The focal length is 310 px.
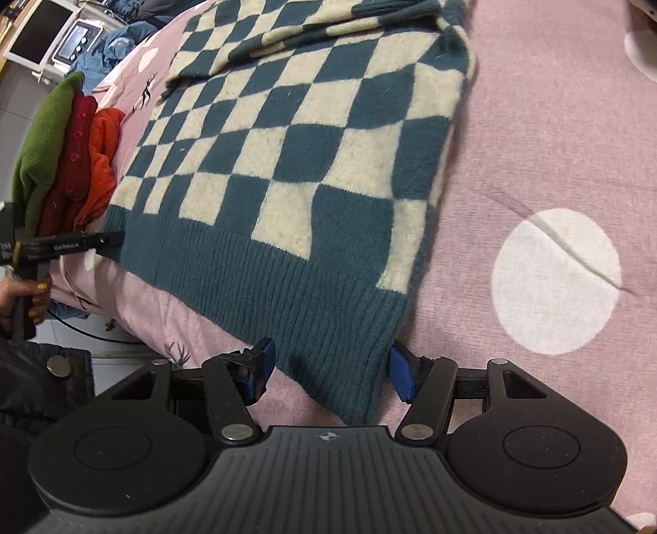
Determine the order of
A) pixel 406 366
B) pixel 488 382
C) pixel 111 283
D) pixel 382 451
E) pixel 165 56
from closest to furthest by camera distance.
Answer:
pixel 382 451
pixel 488 382
pixel 406 366
pixel 111 283
pixel 165 56

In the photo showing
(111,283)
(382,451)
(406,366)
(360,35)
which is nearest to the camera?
(382,451)

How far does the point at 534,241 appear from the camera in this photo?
0.120 m

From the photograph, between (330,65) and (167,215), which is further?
(167,215)

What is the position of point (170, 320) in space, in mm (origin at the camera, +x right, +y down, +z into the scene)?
(-145, 44, 243)

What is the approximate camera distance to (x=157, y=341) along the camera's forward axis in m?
0.257

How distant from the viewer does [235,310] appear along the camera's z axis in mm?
196

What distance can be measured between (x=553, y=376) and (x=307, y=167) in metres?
0.180

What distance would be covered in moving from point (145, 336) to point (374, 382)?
0.255m

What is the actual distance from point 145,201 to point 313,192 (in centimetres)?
23.0

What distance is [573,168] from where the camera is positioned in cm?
11.2

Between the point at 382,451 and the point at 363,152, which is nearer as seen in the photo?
the point at 382,451

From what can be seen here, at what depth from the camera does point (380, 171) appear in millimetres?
157

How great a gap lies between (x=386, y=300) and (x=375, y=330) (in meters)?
0.015

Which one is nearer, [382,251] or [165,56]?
[382,251]

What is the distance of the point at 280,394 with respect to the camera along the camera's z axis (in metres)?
0.178

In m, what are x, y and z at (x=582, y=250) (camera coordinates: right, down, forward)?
(0.116, -0.010, 0.106)

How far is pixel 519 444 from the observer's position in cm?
4.6

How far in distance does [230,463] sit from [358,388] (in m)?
0.108

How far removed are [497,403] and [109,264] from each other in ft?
1.443

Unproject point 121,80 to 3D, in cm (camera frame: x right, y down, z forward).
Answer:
(-53.3, -48.1, 51.6)

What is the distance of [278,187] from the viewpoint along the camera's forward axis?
7.56 inches

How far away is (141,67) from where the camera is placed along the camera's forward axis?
0.479 m
